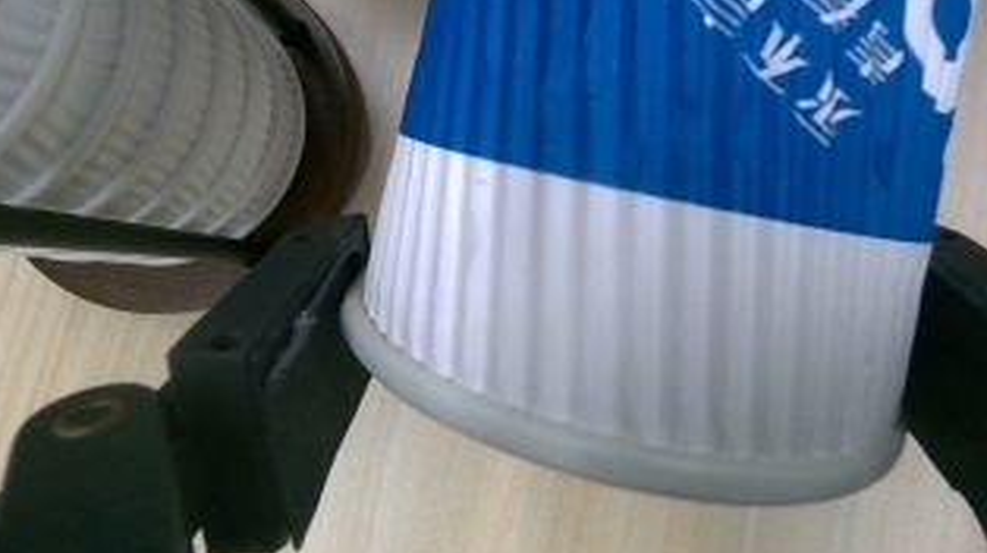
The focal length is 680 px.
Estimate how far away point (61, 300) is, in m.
0.201
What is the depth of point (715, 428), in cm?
6.5
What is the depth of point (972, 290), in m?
0.078
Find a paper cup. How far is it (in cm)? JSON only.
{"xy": [645, 278], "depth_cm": 6.2}
